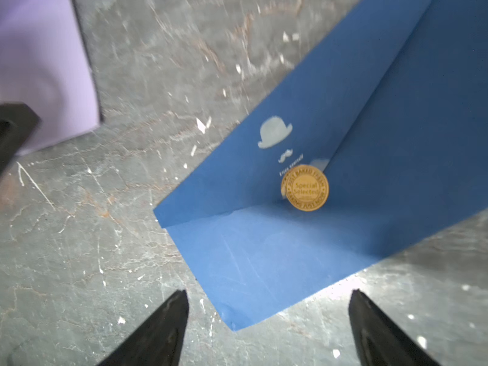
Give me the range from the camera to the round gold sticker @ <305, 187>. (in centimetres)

I'd say 12.0 cm.

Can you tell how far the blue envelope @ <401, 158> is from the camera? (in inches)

4.0 in or so.

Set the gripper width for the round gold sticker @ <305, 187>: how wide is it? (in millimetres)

The round gold sticker @ <305, 187>: about 27 mm.

